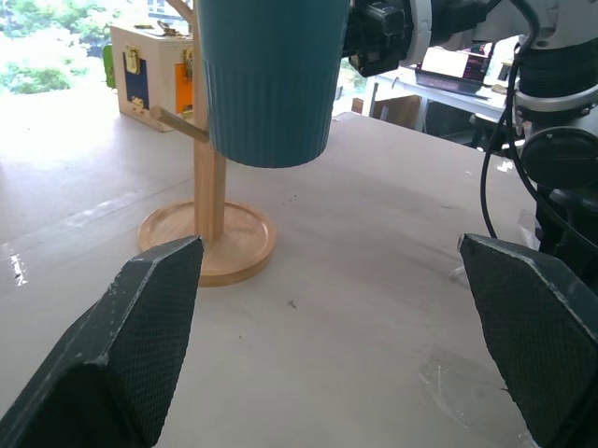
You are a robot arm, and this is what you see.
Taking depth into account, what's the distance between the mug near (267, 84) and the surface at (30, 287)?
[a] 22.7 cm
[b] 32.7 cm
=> [a] 22.7 cm
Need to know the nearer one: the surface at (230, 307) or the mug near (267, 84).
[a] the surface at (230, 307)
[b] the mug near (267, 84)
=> [b] the mug near (267, 84)
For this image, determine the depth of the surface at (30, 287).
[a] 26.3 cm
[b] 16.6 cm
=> [a] 26.3 cm
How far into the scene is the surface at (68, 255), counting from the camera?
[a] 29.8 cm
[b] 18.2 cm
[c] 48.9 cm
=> [a] 29.8 cm
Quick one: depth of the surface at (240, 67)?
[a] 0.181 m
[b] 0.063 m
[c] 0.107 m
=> [a] 0.181 m
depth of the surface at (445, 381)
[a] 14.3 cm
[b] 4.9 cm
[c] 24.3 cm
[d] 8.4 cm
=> [c] 24.3 cm
